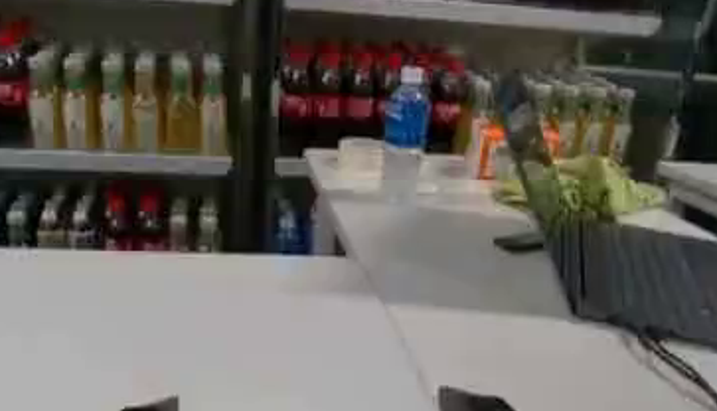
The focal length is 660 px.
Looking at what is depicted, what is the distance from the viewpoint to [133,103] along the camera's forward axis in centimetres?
138.3

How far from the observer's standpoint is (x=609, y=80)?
1757 millimetres

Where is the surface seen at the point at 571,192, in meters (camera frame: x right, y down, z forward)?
(0.331, -0.017, 1.067)

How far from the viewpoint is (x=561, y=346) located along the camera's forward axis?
2.091 feet

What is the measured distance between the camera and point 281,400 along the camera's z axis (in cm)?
49.5

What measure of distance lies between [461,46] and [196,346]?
4.649 ft

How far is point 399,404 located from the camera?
20.05 inches

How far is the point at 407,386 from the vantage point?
0.537 m

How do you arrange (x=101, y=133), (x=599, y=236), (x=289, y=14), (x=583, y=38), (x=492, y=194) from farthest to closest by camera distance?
(x=583, y=38), (x=289, y=14), (x=101, y=133), (x=492, y=194), (x=599, y=236)

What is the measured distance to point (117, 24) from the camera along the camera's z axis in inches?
63.81

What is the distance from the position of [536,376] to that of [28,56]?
4.104 feet

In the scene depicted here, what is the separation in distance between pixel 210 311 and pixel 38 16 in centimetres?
126.2

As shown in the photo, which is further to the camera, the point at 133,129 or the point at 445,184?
the point at 133,129

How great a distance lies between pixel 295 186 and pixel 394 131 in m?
0.653

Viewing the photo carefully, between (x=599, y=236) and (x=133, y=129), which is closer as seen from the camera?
(x=599, y=236)

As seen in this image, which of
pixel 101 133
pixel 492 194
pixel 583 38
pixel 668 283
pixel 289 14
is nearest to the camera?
pixel 668 283

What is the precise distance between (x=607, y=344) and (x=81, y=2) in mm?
1445

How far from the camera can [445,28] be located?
5.807 feet

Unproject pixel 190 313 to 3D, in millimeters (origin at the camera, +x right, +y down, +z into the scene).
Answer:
(-162, 103, 611)

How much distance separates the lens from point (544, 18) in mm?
1541

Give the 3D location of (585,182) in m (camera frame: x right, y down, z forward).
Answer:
(0.353, -0.032, 1.071)

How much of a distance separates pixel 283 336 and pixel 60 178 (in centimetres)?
117.8
